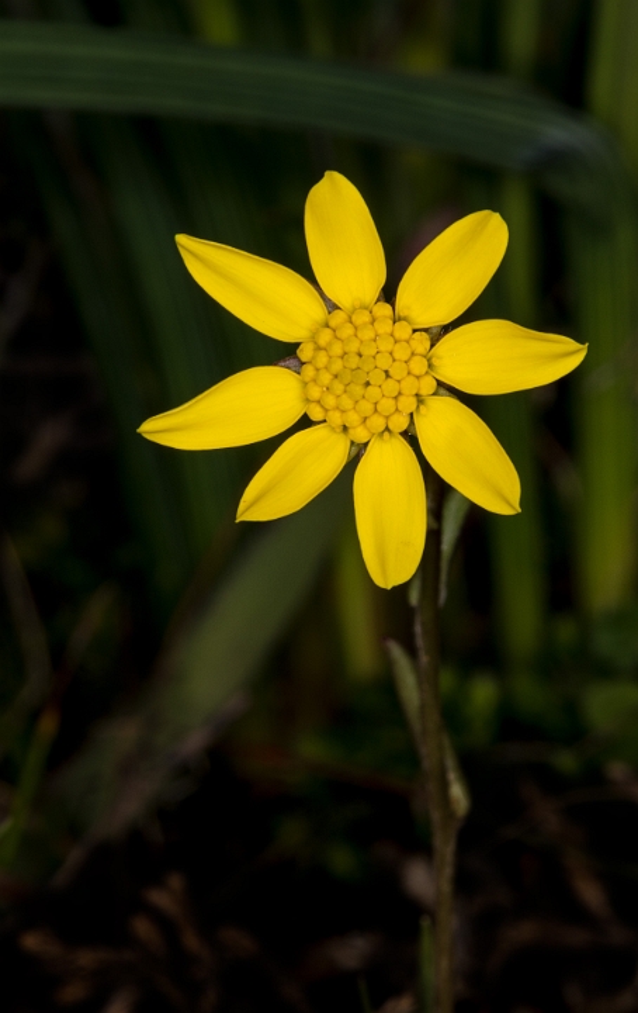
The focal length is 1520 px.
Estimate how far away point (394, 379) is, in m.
0.09
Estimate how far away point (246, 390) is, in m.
0.09
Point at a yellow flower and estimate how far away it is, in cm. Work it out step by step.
Position in the image: (367, 374)
Opposite edges: (186, 265), (515, 472)
Apparent size = sqrt((515 - 186)**2 + (472 - 265)**2) = 389 px
Physical size ~ 2.3 cm
Distance from the camera = focal length * physical size / apparent size = 1520 * 2.3 / 389 = 9.0 cm
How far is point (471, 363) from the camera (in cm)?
9.0
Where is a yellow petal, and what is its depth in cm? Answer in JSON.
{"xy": [232, 411], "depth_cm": 9.2}
